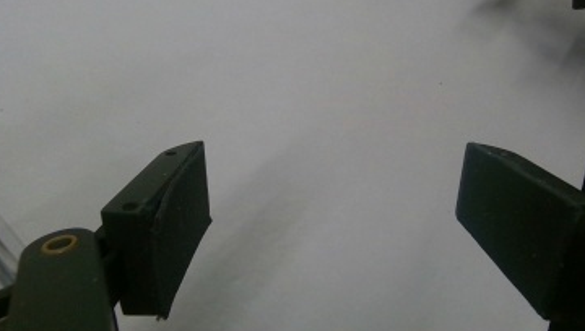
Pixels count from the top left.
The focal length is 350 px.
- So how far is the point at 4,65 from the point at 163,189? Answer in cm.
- about 14.1 cm
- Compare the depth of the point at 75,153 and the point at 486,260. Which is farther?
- the point at 486,260
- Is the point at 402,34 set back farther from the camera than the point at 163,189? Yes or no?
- yes
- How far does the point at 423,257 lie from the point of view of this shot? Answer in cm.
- about 17.2 cm
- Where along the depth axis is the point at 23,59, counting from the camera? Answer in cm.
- about 16.4 cm
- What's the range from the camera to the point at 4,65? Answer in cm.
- about 16.0 cm
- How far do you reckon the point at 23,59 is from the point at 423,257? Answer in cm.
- about 21.2 cm
